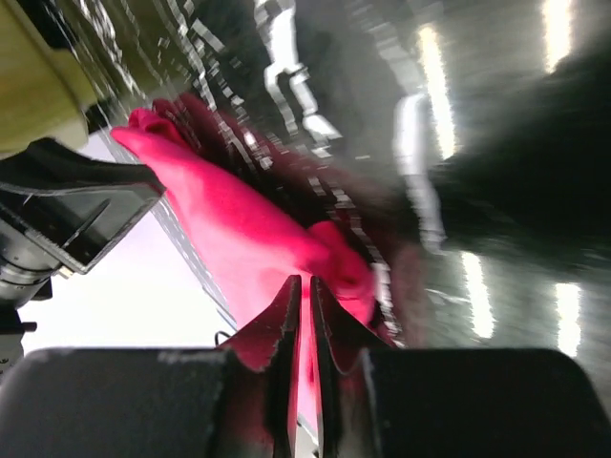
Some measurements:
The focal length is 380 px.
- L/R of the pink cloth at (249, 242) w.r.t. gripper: left
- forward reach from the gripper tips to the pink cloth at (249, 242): 1in
